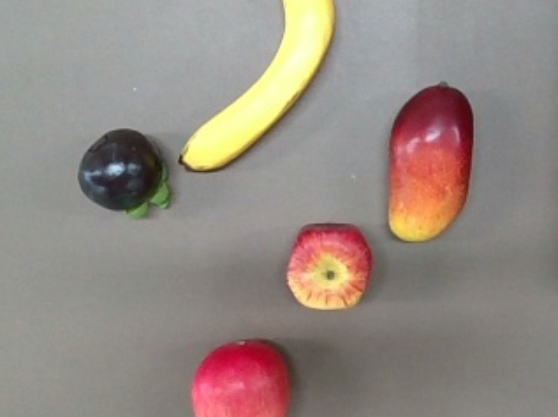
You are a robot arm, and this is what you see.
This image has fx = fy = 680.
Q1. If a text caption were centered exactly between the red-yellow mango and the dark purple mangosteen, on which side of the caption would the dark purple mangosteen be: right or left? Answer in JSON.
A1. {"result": "left"}

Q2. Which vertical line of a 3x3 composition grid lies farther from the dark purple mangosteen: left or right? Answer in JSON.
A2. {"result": "right"}

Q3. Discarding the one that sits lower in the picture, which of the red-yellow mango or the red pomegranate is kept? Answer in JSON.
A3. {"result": "the red-yellow mango"}

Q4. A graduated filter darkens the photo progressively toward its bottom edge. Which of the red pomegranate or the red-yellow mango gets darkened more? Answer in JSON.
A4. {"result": "the red pomegranate"}

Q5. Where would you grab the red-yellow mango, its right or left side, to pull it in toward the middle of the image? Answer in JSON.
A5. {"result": "left"}

